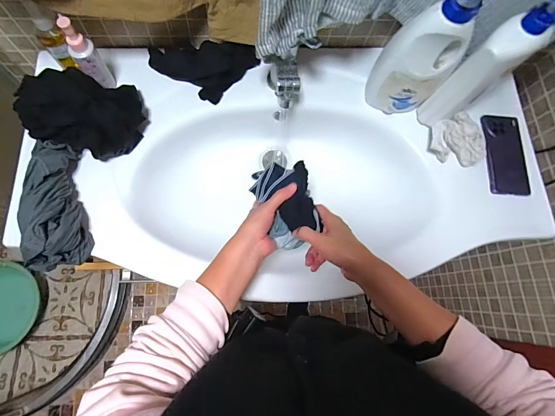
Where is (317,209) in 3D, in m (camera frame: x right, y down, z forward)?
(0.060, 0.002, 0.500)

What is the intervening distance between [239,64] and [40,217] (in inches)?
18.06

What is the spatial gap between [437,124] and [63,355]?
60.12 inches

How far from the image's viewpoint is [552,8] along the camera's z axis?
45.7cm

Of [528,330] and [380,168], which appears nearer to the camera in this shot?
[380,168]

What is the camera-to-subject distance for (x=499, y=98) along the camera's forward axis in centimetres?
74.0

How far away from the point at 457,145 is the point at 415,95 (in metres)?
0.132

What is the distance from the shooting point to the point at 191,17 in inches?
23.38

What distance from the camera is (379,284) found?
0.402 metres

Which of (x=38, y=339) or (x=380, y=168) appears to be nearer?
(x=380, y=168)

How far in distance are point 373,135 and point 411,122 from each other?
0.081 meters

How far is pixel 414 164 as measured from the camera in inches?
26.03

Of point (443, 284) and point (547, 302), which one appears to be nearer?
point (547, 302)

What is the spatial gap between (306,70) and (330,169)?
218 millimetres

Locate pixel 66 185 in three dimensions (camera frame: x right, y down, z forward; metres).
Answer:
(-0.361, -0.038, 0.519)

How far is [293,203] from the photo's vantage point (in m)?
0.497

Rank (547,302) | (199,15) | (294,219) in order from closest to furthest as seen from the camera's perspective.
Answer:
(294,219)
(199,15)
(547,302)

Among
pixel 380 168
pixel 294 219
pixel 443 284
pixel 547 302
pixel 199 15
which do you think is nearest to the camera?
pixel 294 219

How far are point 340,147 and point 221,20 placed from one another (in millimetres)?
340

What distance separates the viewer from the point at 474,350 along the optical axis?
1.181ft

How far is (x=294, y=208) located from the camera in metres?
0.495

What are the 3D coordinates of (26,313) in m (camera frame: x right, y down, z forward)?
(-1.010, 0.423, 1.209)

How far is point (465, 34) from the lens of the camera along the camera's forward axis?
1.610 feet
